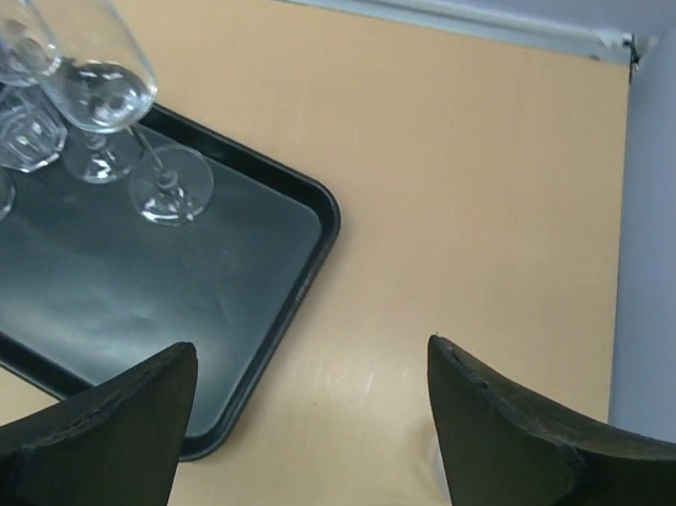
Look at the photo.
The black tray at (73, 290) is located 31.5 cm from the end effector's fingertips.
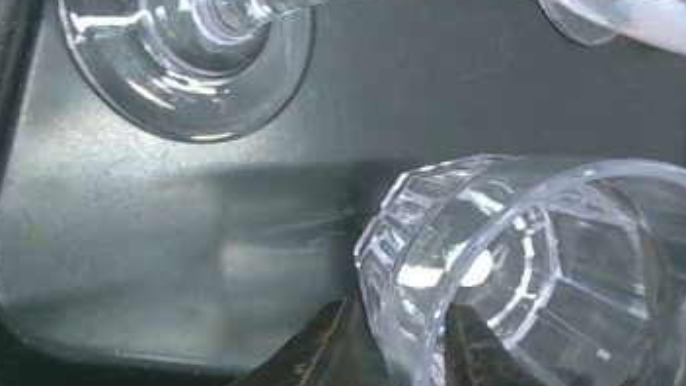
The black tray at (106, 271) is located 7.2 cm from the end effector's fingertips.
